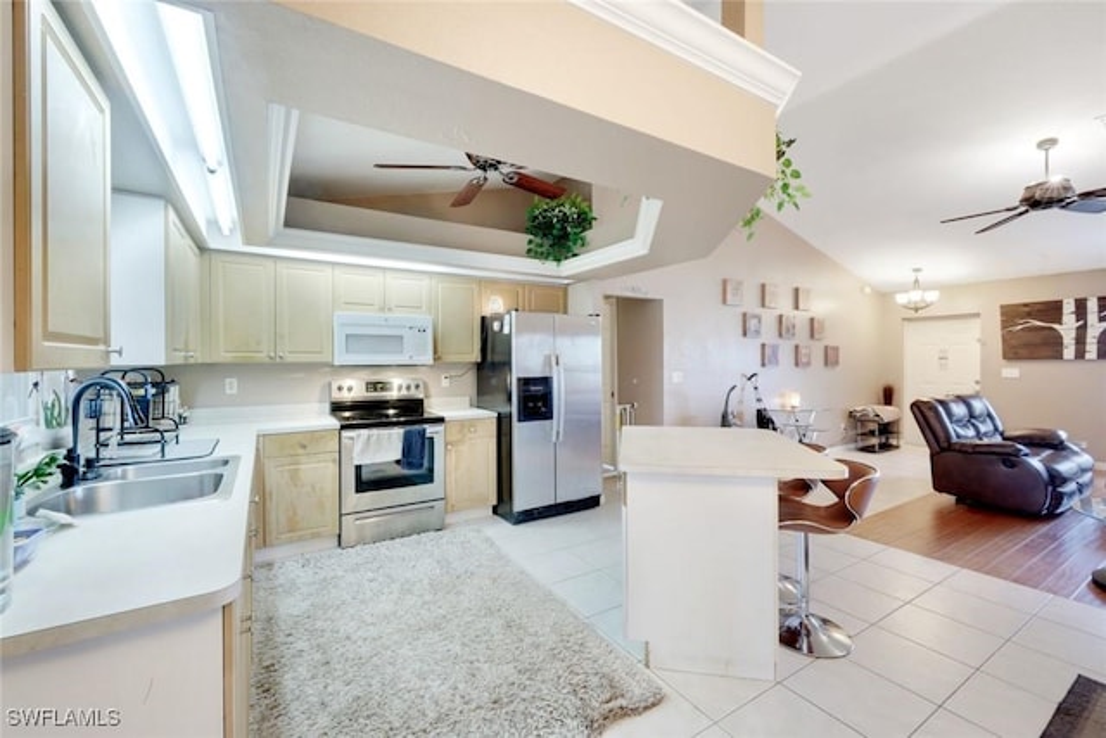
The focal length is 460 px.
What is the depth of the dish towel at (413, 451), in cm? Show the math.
Endpoints: (413, 427), (413, 470)
Physical span: about 33.9 cm
Span in pixels = 470 - 427 = 43 px
Depth = focal length * physical span / span in pixels = 460 * 33.9 / 43 = 362.7 cm
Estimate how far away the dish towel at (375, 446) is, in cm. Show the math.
Endpoints: (352, 448), (402, 445)
Physical span: about 37.6 cm
Span in pixels = sqrt((402 - 352)^2 + (448 - 445)^2) = 50 px
Depth = focal length * physical span / span in pixels = 460 * 37.6 / 50 = 345.9 cm
